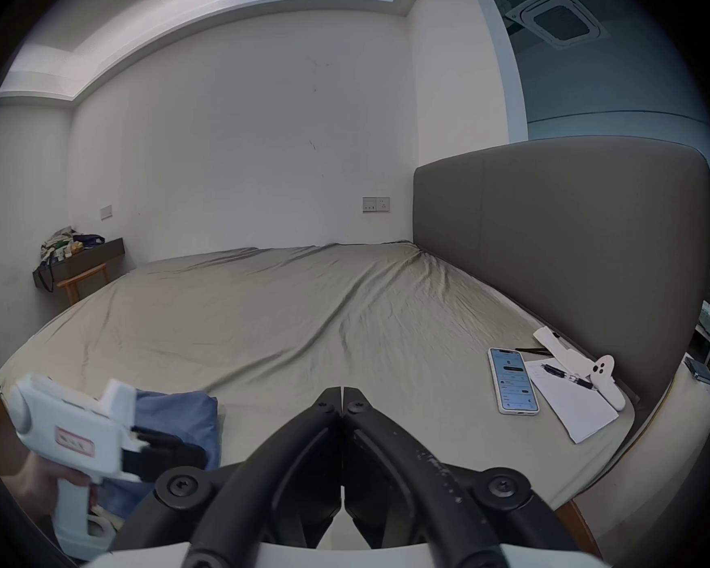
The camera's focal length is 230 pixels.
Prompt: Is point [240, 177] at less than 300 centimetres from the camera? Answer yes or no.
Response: Yes

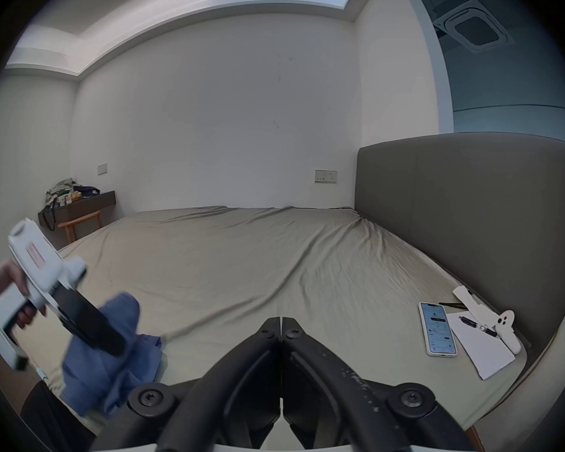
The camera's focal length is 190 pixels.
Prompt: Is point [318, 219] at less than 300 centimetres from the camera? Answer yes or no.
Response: Yes

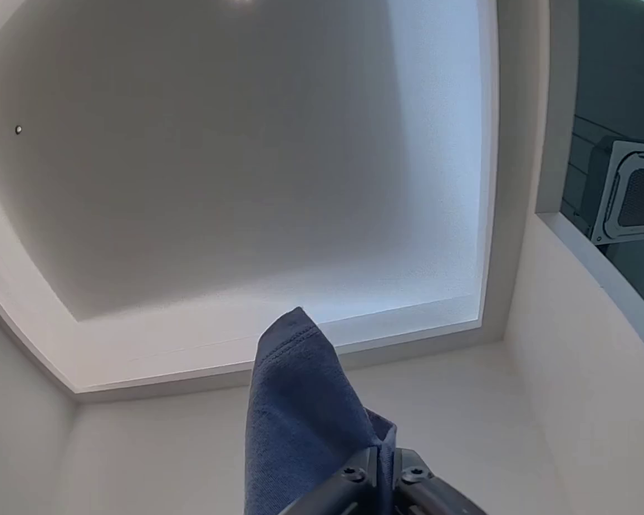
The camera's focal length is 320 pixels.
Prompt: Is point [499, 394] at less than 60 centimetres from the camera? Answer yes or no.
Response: No

